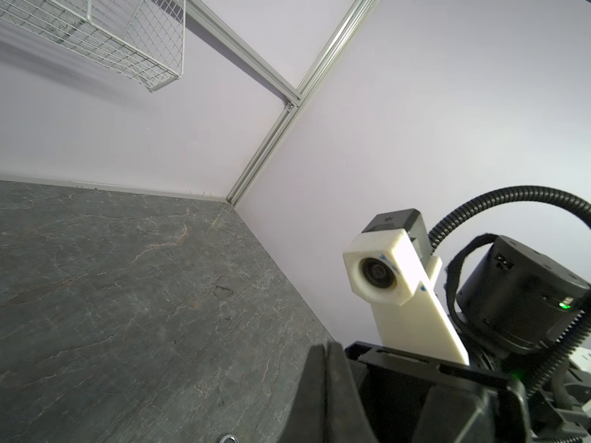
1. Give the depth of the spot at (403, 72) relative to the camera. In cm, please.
64.7 cm
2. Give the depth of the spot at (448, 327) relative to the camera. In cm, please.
12.3 cm
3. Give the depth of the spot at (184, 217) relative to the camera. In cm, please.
66.1 cm
